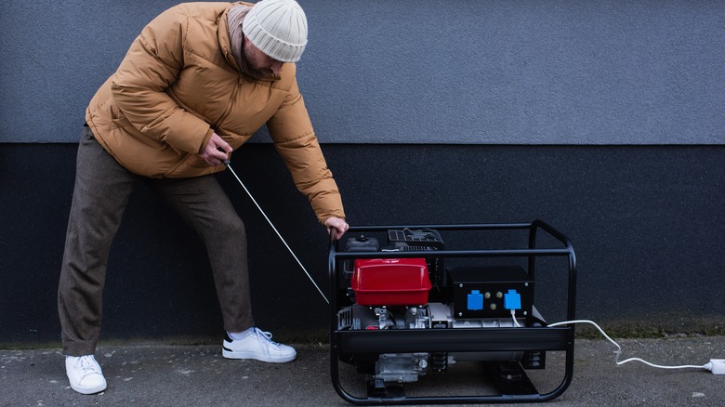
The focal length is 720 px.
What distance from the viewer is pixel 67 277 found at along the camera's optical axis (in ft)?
10.3

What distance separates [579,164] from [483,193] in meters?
0.50

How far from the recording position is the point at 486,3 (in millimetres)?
3527

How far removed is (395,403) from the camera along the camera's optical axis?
2994 mm

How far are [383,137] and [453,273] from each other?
33.8 inches

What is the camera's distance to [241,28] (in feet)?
9.26

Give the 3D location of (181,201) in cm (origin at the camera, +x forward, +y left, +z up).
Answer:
(333, 83, 1)

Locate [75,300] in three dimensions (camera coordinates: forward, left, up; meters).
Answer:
(3.17, 1.25, -0.42)

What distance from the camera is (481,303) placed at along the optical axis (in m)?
2.97

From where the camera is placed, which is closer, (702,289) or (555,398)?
(555,398)

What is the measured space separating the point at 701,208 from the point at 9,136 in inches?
137

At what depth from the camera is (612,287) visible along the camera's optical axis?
3.78 metres

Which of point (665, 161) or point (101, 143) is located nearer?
point (101, 143)

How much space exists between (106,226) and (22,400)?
83cm

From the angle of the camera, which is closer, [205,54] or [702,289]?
[205,54]

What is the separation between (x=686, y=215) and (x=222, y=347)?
247 centimetres

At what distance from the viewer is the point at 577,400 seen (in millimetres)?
3088

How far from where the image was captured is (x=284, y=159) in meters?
3.31

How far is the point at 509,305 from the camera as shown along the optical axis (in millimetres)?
2965

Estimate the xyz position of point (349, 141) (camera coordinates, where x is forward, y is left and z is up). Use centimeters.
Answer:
(361, 7, 31)

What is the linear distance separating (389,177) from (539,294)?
100cm
